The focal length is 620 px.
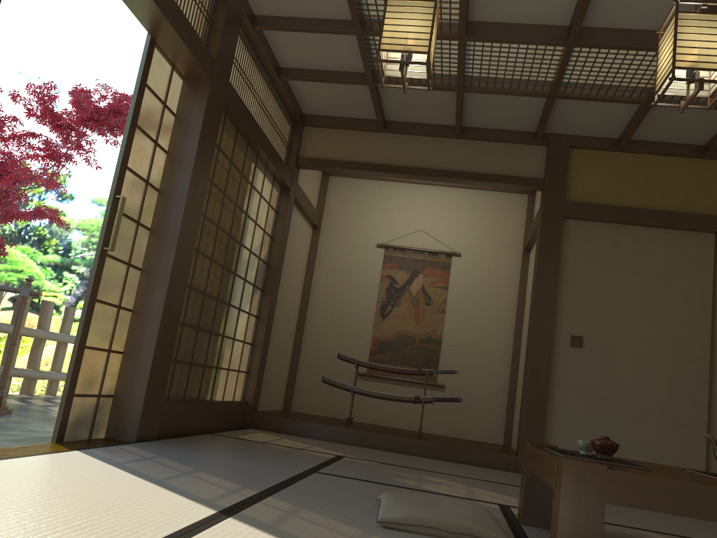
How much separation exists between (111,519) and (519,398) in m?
5.02

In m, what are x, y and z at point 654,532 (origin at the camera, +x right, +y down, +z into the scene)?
(1.45, 1.29, 3.03)

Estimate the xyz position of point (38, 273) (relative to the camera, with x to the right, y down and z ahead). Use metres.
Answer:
(-4.99, 0.07, 9.67)

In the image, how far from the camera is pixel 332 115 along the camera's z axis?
19.6 ft

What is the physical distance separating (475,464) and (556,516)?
3.35 metres

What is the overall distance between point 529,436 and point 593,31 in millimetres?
3125

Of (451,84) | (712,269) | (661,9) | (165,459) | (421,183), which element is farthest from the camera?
(421,183)

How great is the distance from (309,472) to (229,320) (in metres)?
1.95

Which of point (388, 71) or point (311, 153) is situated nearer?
point (388, 71)

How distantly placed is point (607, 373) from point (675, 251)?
47.9 inches

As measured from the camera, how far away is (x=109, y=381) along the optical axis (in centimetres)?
352

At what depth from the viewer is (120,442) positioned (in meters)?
3.42

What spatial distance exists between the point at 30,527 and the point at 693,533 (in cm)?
312

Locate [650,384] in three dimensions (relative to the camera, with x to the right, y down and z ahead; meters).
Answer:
(2.43, 0.96, 5.15)

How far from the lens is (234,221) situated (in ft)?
15.8

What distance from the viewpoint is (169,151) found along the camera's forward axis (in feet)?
12.6

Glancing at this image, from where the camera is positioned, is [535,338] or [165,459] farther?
[535,338]

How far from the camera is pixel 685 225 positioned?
17.4 feet

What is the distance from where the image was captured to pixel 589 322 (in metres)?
5.32

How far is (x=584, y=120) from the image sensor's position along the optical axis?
5323mm

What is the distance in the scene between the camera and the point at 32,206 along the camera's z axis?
962 cm

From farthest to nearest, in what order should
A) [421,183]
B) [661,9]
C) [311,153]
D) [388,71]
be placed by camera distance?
1. [421,183]
2. [311,153]
3. [661,9]
4. [388,71]

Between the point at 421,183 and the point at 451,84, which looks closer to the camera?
the point at 451,84
